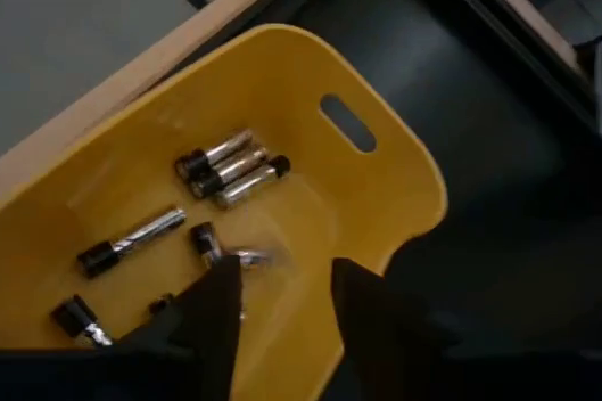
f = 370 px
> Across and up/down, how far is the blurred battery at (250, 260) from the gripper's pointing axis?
You'd move 10 millimetres to the left and 23 millimetres down.
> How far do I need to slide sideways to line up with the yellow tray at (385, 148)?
Probably 48 millimetres to the right.
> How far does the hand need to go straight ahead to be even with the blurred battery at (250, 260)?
About 51 millimetres, forward only.
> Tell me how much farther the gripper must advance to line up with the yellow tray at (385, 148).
Roughly 62 millimetres.
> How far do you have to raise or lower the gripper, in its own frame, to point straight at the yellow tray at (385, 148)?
In the gripper's frame, the vertical correction needed to align with the yellow tray at (385, 148) is 25 millimetres up.
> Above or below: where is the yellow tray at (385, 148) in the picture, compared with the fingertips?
The yellow tray at (385, 148) appears above the fingertips in the picture.
